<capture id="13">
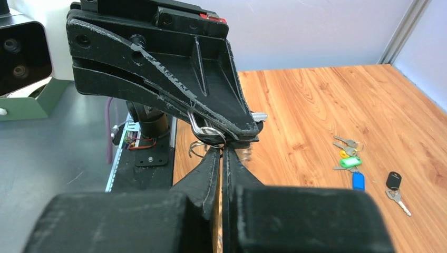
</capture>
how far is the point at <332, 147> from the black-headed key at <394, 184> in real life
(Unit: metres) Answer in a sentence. Taking depth into account, the black-headed key at <394, 184> and the point at <332, 147> are 0.132 m apart.
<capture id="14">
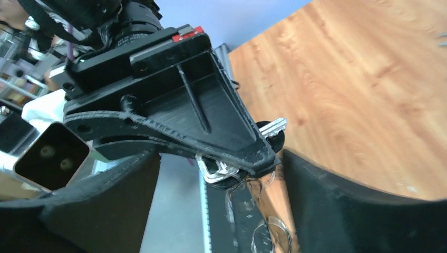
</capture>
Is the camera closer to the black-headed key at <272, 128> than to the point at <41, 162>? yes
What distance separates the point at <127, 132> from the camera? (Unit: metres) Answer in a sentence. Judging by eye, the point at <127, 132> is 0.136 m from the camera.
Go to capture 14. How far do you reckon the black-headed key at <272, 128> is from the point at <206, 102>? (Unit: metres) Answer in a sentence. The straight-line distance between the black-headed key at <272, 128> and the point at <206, 102> is 0.041 m.
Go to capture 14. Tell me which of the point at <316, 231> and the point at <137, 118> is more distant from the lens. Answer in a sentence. For the point at <316, 231> versus the point at <137, 118>, the deeper object is the point at <137, 118>.
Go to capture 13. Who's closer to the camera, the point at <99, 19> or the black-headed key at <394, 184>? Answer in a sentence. Between the black-headed key at <394, 184> and the point at <99, 19>, the nearer to the camera turns out to be the point at <99, 19>.
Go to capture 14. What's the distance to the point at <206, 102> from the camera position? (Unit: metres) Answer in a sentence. The point at <206, 102> has a depth from the camera of 0.134 m.
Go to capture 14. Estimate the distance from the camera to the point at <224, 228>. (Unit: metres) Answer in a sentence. From the lens, the point at <224, 228> is about 0.421 m away.
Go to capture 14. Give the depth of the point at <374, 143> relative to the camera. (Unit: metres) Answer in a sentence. The estimated depth of the point at <374, 143> from the camera is 0.354 m.
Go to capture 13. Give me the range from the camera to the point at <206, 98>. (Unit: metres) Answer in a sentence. The range from the camera to the point at <206, 98> is 0.135 m.
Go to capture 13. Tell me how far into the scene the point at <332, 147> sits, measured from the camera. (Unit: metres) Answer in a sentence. The camera sees the point at <332, 147> at a depth of 0.517 m.
